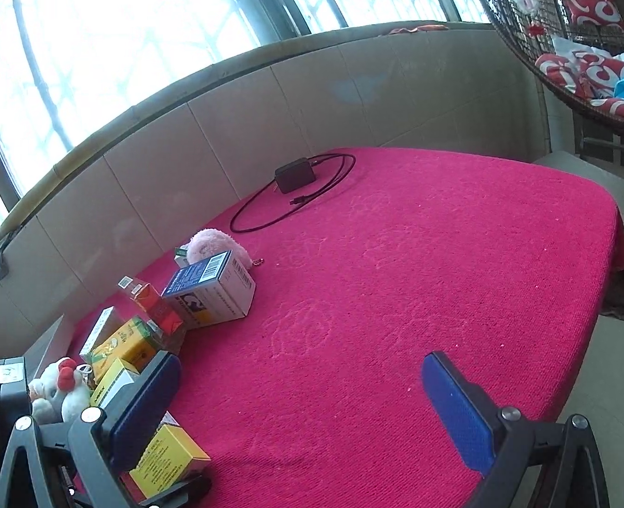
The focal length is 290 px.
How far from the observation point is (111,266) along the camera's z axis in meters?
0.50

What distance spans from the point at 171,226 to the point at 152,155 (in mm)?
155

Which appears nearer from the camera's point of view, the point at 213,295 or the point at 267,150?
the point at 213,295

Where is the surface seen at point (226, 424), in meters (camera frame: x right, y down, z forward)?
(-0.062, 0.124, 0.177)

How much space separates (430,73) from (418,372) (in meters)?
0.96

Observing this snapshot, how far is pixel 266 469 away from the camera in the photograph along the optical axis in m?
0.14

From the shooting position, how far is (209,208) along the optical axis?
22.85 inches

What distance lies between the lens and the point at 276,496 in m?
0.12

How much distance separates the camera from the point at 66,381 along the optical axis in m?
0.16

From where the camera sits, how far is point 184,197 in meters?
0.55

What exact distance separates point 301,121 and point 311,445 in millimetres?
635

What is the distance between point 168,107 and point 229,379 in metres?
0.57

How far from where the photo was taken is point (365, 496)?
10.6 cm

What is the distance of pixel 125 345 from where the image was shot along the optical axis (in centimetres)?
21.2

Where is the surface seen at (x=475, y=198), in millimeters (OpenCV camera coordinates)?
(177, -61, 271)

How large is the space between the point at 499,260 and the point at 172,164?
568mm

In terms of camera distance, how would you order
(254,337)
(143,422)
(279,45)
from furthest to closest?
(279,45), (254,337), (143,422)

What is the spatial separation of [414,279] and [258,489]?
0.628 feet

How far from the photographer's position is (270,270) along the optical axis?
12.82 inches

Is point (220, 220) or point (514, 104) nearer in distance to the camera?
point (220, 220)

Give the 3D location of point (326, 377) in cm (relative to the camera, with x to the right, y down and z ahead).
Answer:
(1.0, 8.4, 18.3)

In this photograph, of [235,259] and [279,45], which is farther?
[279,45]

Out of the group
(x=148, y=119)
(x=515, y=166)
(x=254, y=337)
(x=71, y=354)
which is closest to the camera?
(x=254, y=337)
